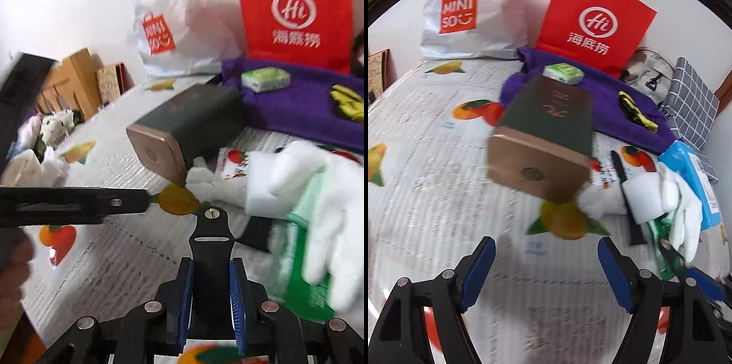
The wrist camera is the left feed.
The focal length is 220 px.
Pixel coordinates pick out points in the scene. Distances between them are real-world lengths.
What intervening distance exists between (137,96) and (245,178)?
36.7 centimetres

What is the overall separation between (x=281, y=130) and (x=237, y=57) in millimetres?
296

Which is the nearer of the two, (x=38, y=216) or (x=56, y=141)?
(x=38, y=216)

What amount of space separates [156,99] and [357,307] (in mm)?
459

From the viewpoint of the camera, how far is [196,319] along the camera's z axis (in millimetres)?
95

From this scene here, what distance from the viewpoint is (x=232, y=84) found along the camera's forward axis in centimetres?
36.5

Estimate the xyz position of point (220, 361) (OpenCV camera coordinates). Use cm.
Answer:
(2.3, 12.3, 11.5)

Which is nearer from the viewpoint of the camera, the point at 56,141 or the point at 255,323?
the point at 255,323

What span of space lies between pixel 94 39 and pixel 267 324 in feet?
3.537

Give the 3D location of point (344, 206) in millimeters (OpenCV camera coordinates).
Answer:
(107, 14, 118)

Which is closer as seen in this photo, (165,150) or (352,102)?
(165,150)

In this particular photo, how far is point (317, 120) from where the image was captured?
219 millimetres

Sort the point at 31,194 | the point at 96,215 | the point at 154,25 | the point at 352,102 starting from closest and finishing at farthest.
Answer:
the point at 31,194
the point at 96,215
the point at 352,102
the point at 154,25

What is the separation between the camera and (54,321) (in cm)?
16.3

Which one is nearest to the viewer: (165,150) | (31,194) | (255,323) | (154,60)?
(255,323)

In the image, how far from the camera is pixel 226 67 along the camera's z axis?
1.262ft

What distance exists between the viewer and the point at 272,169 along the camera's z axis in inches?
6.00

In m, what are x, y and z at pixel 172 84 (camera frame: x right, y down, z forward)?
(-0.026, -0.221, 0.470)

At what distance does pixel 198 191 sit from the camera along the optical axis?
0.684 ft

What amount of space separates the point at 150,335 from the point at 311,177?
14.1cm

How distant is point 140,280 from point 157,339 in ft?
0.406

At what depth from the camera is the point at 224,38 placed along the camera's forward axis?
413 mm

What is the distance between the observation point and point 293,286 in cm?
12.7
